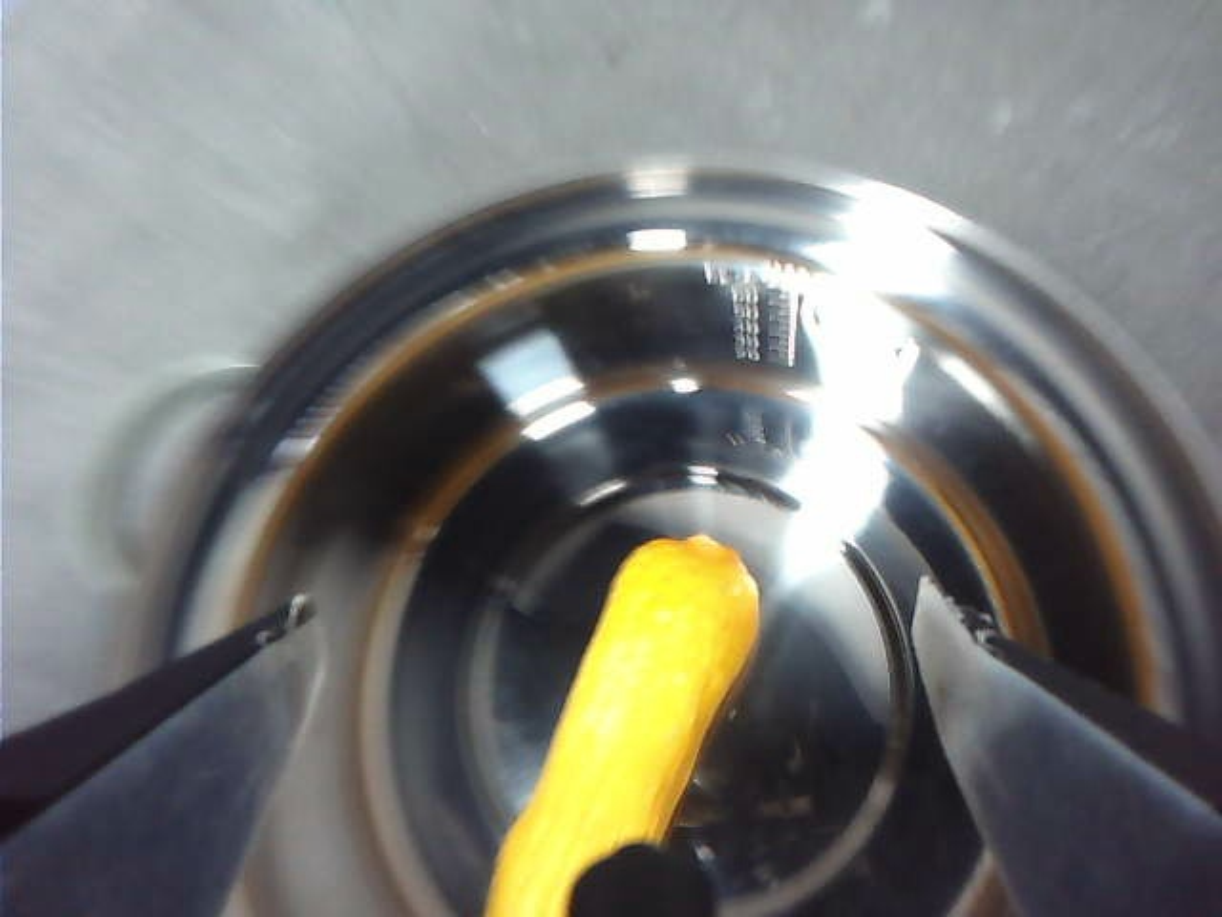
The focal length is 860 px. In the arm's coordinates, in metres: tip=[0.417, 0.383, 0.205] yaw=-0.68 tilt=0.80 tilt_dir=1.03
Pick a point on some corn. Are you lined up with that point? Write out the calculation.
Corn: at (640, 717)
Where the gripper would land, going straight down: (668, 700)
Gap right in the picture ≈ -0.007 m
Gap up in the picture ≈ -0.003 m
Picture right, in the arm's axes = (cos(yaw), sin(yaw)) = (cos(-0.68), sin(-0.68)) = (0.778, -0.629)
Picture up, in the arm's axes = (-sin(yaw), cos(yaw)) = (0.629, 0.778)
Move = gap right × picture right + gap up × picture up = -0.007 × (0.778, -0.629) + (-0.003) × (0.629, 0.778) = (-0.007, 0.002) m
New position = tip + move = (0.417, 0.383) + (-0.007, 0.002) = (0.410, 0.385) m
Length of the move = √((-0.007)² + 0.002²) = 0.007 m
Lined up (within 0.02 m)? 0.007 < 0.02, so yes
